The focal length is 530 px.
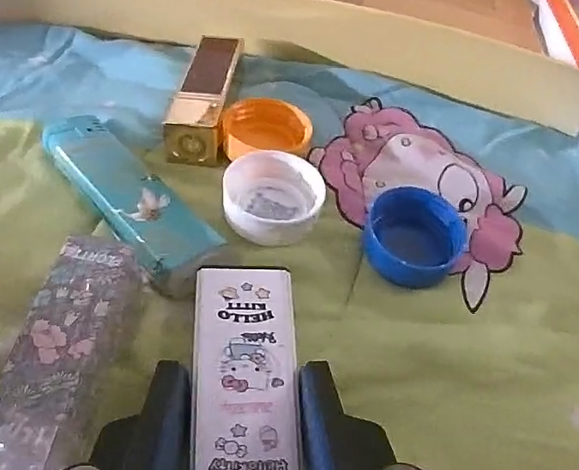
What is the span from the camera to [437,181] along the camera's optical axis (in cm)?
18.0

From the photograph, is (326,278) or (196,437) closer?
(196,437)

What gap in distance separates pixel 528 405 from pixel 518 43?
207 mm

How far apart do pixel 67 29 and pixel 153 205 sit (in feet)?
0.442

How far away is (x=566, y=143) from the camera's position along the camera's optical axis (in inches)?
8.17

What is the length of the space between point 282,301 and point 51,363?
0.190 ft

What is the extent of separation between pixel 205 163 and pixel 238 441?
9.8 cm

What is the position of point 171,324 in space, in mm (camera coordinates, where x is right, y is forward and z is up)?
(-31, 136, -24)

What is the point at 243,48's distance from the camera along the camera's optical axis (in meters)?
0.221

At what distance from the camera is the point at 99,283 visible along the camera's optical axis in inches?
4.81

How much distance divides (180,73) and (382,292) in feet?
0.409

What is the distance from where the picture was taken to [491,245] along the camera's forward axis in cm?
16.5

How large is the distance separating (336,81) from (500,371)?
132mm

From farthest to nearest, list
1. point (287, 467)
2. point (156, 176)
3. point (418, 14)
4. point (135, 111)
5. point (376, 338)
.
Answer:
1. point (418, 14)
2. point (135, 111)
3. point (156, 176)
4. point (376, 338)
5. point (287, 467)

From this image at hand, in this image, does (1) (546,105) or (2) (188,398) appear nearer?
(2) (188,398)

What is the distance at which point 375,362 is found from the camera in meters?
0.134

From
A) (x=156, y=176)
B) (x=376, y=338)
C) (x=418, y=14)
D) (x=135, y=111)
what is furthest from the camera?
(x=418, y=14)

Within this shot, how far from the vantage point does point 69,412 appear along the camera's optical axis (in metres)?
0.102

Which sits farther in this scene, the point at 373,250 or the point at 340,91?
the point at 340,91

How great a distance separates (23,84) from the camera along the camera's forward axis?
200 mm

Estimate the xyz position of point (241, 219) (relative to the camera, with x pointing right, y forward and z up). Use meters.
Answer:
(-0.014, 0.151, 0.004)

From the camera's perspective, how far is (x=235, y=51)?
0.196 meters

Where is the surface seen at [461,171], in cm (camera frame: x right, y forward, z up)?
(6.2, 18.1, 2.2)
